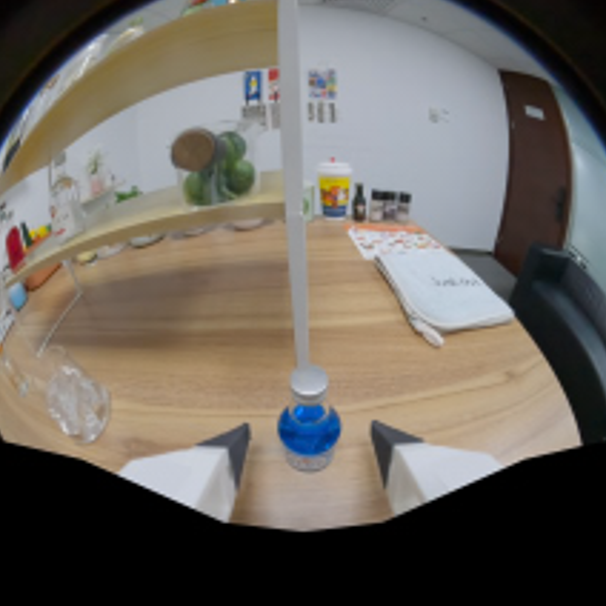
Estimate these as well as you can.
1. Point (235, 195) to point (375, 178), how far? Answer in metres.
1.997 m
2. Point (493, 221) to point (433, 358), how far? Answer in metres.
2.792 m
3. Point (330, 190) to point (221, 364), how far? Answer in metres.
0.469 m
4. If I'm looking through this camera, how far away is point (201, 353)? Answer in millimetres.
258 mm
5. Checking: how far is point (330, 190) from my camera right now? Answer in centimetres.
54.3 cm
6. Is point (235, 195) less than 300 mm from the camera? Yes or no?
Yes
